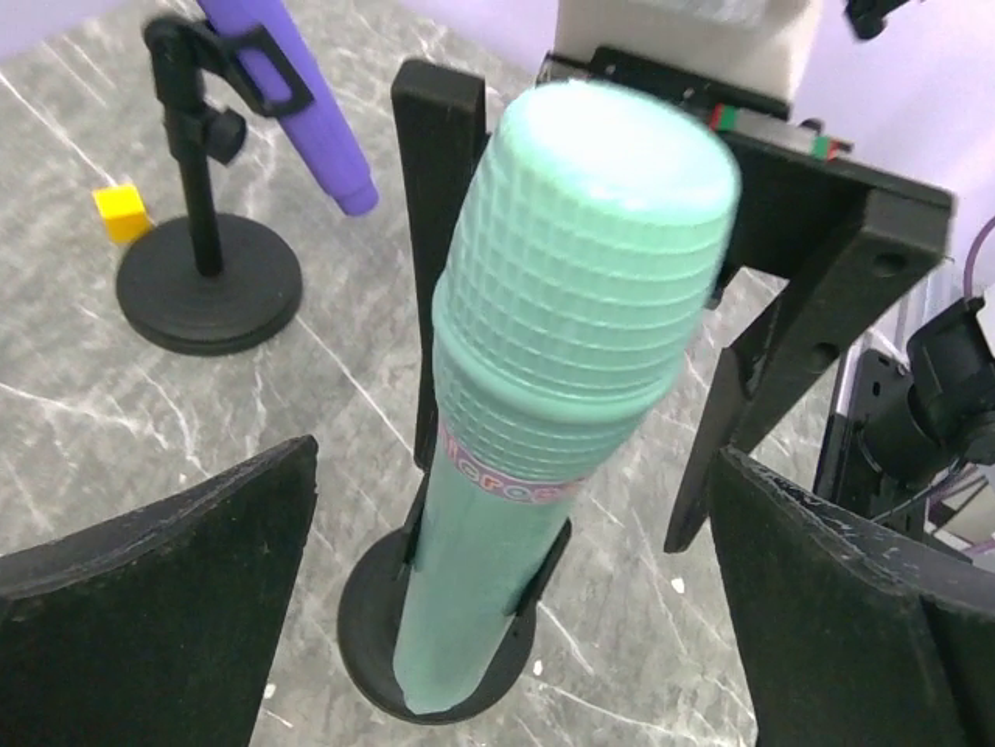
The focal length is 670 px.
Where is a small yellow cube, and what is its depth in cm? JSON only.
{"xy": [126, 221], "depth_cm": 44.7}
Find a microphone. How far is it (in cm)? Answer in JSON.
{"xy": [319, 131], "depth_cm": 35.2}
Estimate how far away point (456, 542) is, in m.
0.150
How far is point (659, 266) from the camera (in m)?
0.092
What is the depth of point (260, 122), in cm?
55.3
